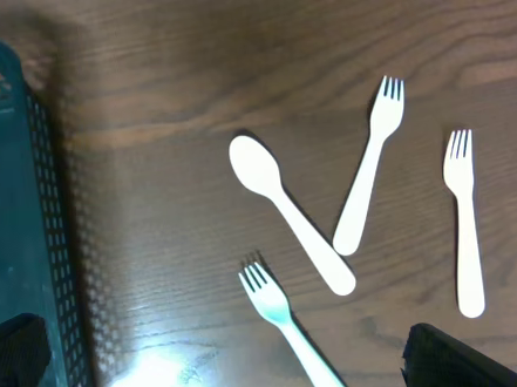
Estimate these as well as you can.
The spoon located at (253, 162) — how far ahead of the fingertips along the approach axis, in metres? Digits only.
0.231

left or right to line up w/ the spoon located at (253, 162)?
right

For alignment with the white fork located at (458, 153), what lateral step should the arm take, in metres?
right 0.203

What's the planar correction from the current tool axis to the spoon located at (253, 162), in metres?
right 0.024, then down 0.024

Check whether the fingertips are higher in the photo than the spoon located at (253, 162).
no

